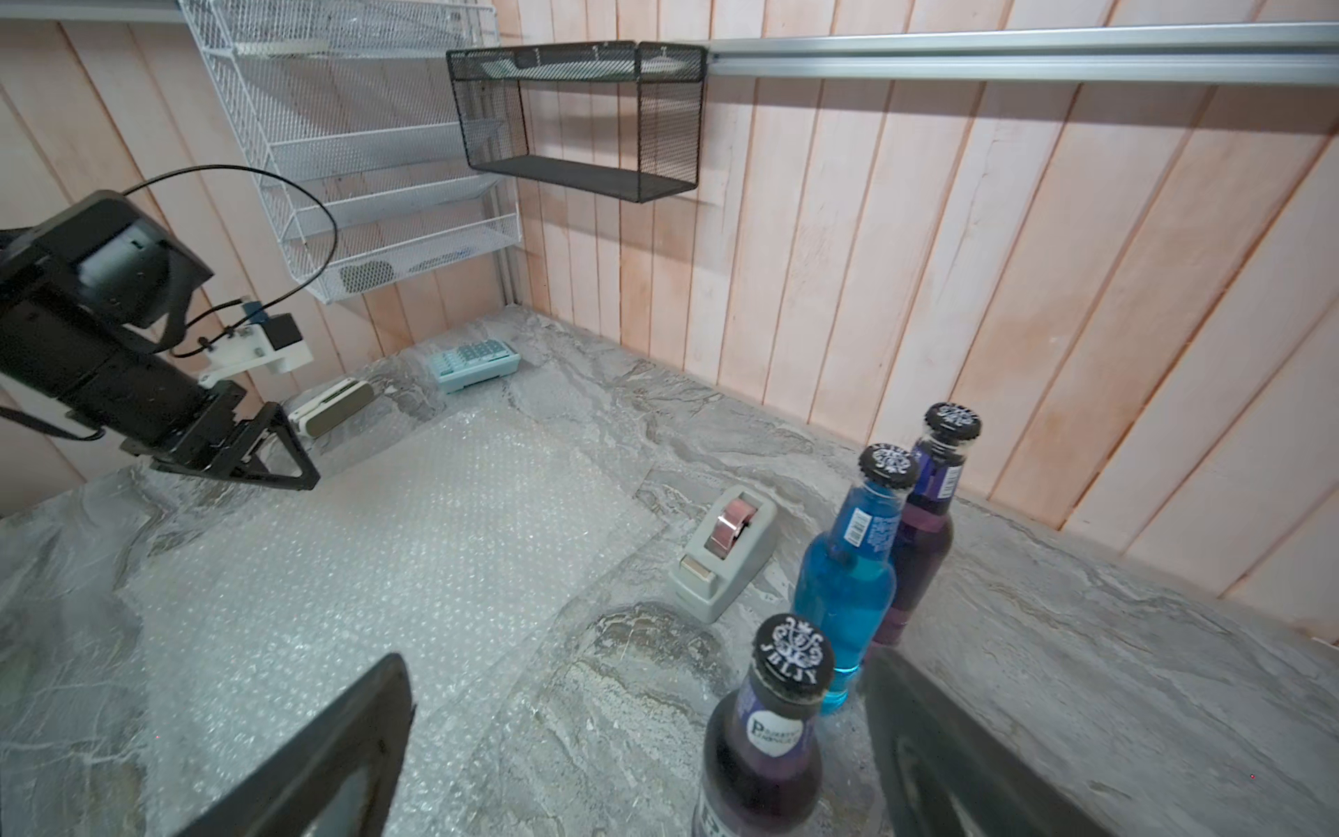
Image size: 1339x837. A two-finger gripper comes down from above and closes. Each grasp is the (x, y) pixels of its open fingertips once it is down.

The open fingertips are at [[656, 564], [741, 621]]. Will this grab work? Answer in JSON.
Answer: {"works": false, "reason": "off_balance"}

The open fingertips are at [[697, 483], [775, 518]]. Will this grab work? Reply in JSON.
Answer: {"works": false, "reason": "slips"}

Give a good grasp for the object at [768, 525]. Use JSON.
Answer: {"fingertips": [[691, 526], [770, 565]]}

